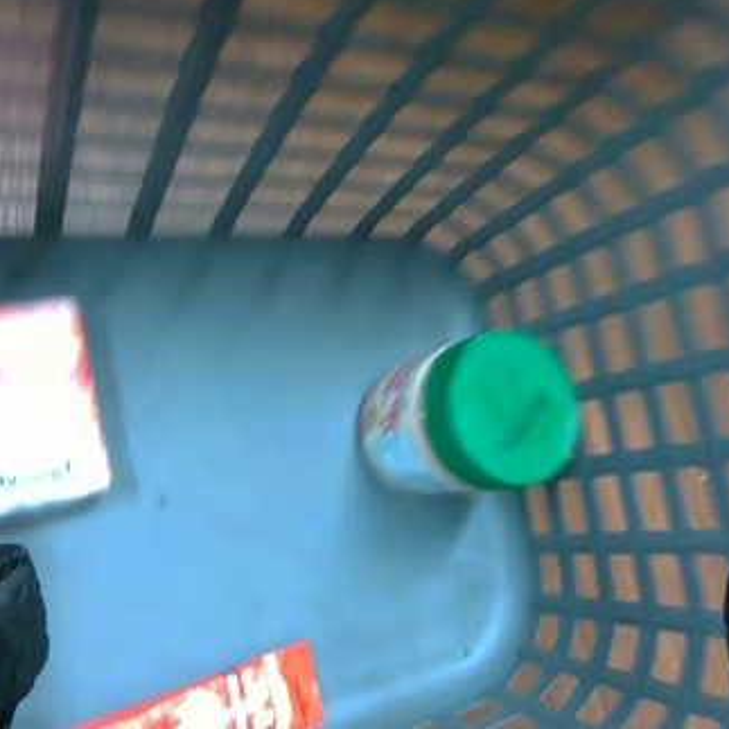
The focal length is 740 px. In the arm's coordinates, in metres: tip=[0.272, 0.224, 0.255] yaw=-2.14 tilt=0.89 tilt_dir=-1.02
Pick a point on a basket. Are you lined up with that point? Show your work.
Basket: pixel (612, 134)
Going straight down, the gripper lands at: (116, 569)
Offset right in the image ≈ 0.150 m
Offset up in the image ≈ 0.168 m
Image right, in the arm's axes = (cos(yaw), sin(yaw)) = (cos(-2.14), sin(-2.14)) = (-0.539, -0.842)
Image up, in the arm's axes = (-sin(yaw), cos(yaw)) = (0.842, -0.539)
Move = offset right · image right + offset up · image up = 0.150 · (-0.539, -0.842) + 0.168 · (0.842, -0.539) = (0.061, -0.217) m
New position = tip + move = (0.272, 0.224) + (0.061, -0.217) = (0.333, 0.007) m
Distance to move = √(0.061² + (-0.217)²) = 0.225 m
Lined up (within 0.02 m)? 0.225 ≥ 0.02, so no
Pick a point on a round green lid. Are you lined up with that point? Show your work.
Round green lid: pixel (502, 409)
Going straight down, the gripper lands at: (116, 569)
Offset right in the image ≈ 0.130 m
Offset up in the image ≈ 0.064 m
Image right, in the arm's axes = (cos(yaw), sin(yaw)) = (cos(-2.14), sin(-2.14)) = (-0.539, -0.842)
Image up, in the arm's axes = (-sin(yaw), cos(yaw)) = (0.842, -0.539)
Move = offset right · image right + offset up · image up = 0.130 · (-0.539, -0.842) + 0.064 · (0.842, -0.539) = (-0.016, -0.144) m
New position = tip + move = (0.272, 0.224) + (-0.016, -0.144) = (0.256, 0.080) m
Distance to move = √((-0.016)² + (-0.144)²) = 0.145 m
Lined up (within 0.02 m)? 0.145 ≥ 0.02, so no
